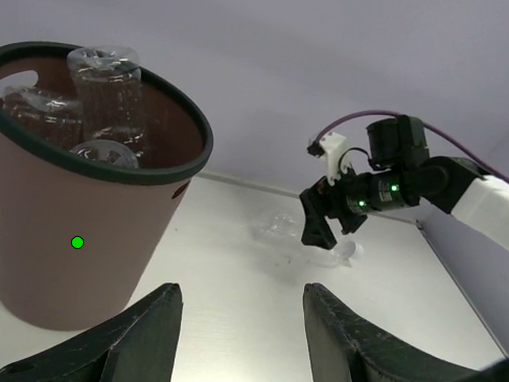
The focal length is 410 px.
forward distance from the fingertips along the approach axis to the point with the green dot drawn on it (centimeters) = 14.1
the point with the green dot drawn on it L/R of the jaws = left
